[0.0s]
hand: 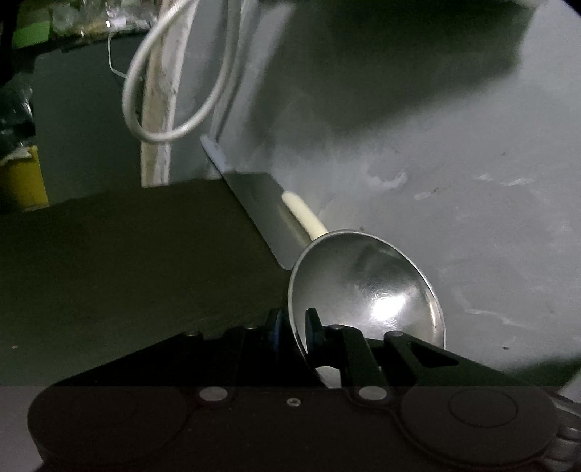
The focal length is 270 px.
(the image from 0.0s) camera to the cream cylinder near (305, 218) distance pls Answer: About 33.1 cm.
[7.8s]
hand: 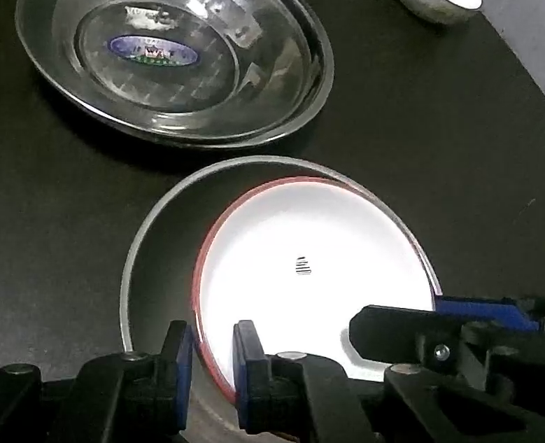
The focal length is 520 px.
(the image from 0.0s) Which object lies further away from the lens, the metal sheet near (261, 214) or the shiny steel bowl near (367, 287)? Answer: The metal sheet.
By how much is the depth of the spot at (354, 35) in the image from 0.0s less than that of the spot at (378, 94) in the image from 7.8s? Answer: 11.7 cm.
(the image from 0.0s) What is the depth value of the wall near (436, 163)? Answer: About 20.5 cm.
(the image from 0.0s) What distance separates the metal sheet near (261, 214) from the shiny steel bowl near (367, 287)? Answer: About 17.2 cm.
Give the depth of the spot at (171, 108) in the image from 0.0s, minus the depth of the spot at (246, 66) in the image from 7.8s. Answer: 17.0 cm.
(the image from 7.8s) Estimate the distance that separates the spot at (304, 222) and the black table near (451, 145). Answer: About 20.1 cm.
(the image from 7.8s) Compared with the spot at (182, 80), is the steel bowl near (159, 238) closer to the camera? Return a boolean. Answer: True
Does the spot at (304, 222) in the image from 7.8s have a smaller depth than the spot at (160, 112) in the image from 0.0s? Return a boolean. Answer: True
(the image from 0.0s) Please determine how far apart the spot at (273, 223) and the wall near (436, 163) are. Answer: About 19.5 cm.
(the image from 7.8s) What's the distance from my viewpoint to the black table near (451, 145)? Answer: About 34.5 cm.
